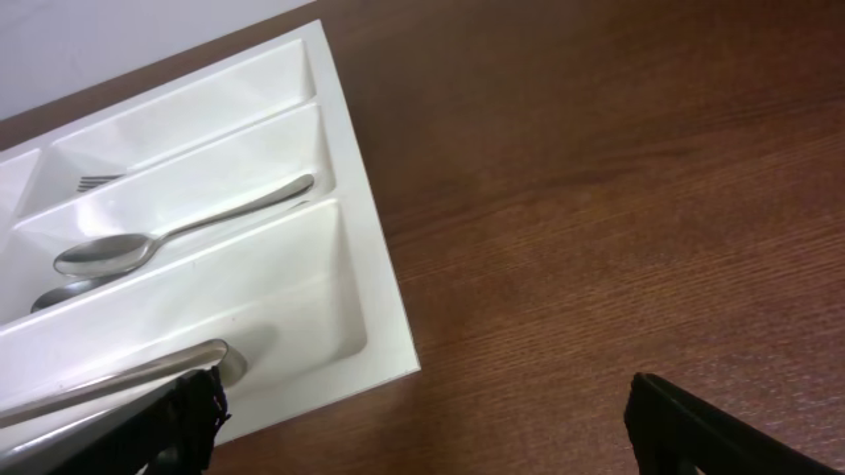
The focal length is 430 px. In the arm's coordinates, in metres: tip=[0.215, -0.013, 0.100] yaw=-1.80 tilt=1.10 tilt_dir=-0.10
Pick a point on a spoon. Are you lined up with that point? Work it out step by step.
Spoon: pixel (112, 255)
Going straight down, the gripper lands at: (484, 474)
Gap right in the image ~ -0.255 m
Gap up in the image ~ 0.144 m
Image right, in the arm's axes = (cos(yaw), sin(yaw)) = (cos(-1.80), sin(-1.80)) = (-0.227, -0.974)
Image up, in the arm's axes = (-sin(yaw), cos(yaw)) = (0.974, -0.227)
Move = gap right * image right + gap up * image up = -0.255 * (-0.227, -0.974) + 0.144 * (0.974, -0.227) = (0.198, 0.216) m
New position = tip + move = (0.215, -0.013) + (0.198, 0.216) = (0.413, 0.203) m
Distance to move = sqrt(0.198**2 + 0.216**2) = 0.293 m
Lined up (within 0.02 m)? 0.293 >= 0.02, so no
